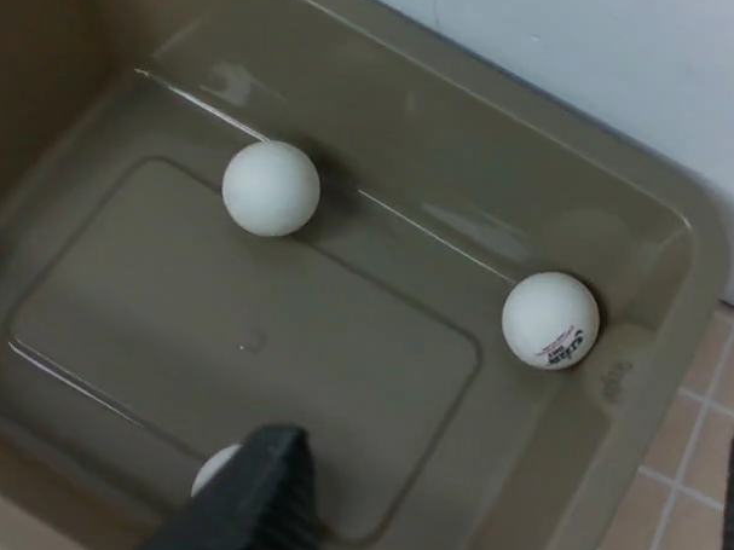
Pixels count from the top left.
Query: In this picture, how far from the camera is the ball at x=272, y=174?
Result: 0.449 meters
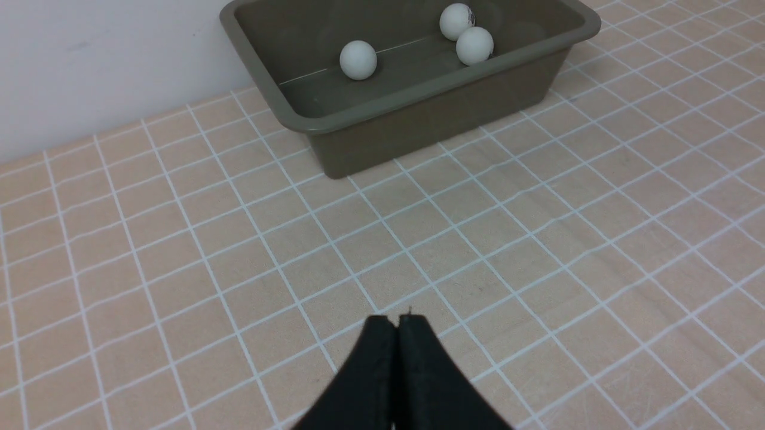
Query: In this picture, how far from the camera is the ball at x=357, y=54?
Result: 0.552 meters
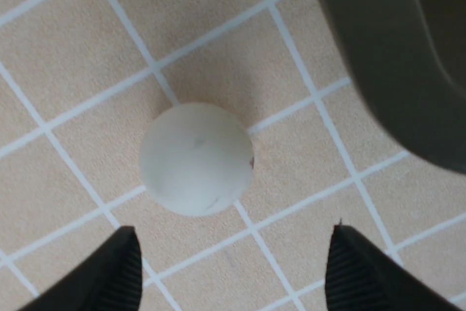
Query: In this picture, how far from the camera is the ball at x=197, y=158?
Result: 0.131 meters
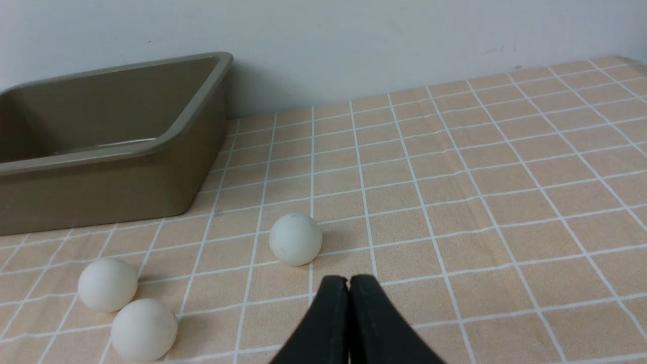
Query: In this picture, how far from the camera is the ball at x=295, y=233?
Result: 0.330 meters
